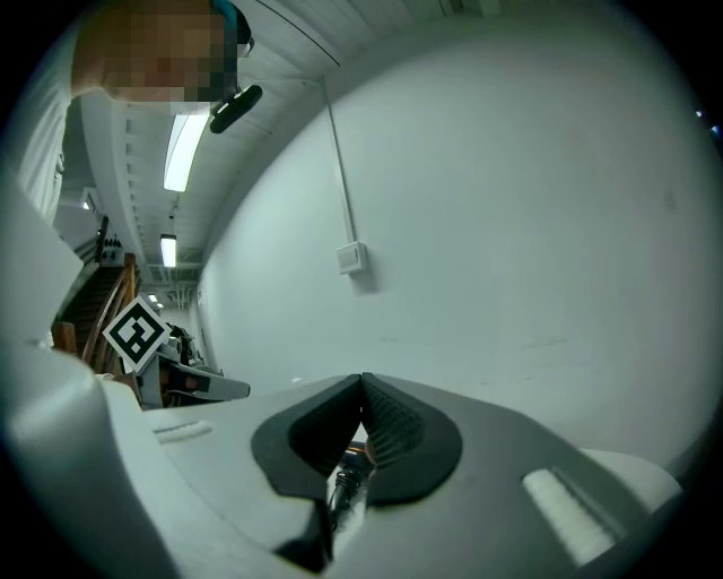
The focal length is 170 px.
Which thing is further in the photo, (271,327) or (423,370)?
(271,327)

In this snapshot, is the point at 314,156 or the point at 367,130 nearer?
the point at 367,130

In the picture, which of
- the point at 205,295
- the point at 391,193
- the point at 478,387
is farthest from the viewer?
the point at 205,295

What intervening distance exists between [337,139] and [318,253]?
0.513 meters

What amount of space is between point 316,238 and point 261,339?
780mm

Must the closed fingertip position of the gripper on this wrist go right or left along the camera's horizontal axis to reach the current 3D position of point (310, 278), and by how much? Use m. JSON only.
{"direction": "left", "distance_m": 0.206}

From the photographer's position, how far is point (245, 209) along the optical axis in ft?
3.759

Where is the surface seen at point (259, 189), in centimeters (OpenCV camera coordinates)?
(-72.6, -69.3, 101.2)

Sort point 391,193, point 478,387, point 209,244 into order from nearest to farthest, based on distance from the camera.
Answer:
1. point 478,387
2. point 391,193
3. point 209,244

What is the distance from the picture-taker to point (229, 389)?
0.498ft

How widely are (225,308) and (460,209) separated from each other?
204.1cm

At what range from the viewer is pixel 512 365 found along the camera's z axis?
1.028 ft

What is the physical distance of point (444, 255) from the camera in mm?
410

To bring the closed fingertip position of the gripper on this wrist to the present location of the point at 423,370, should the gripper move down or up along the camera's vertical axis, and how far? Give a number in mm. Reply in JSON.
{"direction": "down", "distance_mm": 184}

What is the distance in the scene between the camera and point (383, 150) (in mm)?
487

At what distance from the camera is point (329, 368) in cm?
64.4

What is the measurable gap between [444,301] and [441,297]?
0.012m

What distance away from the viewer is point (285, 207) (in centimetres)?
80.4

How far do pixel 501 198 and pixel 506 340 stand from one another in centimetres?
34.7

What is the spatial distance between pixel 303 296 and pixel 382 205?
487mm

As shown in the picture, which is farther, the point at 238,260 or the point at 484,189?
the point at 238,260

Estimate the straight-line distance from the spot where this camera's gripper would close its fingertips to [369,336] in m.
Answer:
0.444

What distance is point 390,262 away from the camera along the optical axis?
0.494 metres

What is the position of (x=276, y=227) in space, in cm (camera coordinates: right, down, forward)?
(-46.5, -32.2, 85.0)

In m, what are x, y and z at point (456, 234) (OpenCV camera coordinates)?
(0.242, -0.132, 0.390)

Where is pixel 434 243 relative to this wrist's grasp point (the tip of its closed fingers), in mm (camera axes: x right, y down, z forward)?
(199, -167, 317)

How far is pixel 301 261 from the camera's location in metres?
0.725
